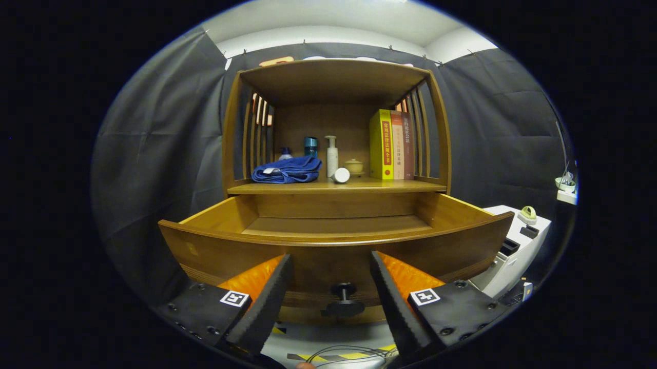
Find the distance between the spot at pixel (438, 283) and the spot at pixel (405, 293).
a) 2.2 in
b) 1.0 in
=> b
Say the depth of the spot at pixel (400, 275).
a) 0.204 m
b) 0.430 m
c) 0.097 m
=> c
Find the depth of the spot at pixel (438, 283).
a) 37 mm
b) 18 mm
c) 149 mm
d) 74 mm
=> d
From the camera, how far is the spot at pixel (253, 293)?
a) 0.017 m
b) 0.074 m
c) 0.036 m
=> b
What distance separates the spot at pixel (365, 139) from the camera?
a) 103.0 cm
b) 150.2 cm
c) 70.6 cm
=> c
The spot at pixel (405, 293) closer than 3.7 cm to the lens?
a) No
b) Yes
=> a
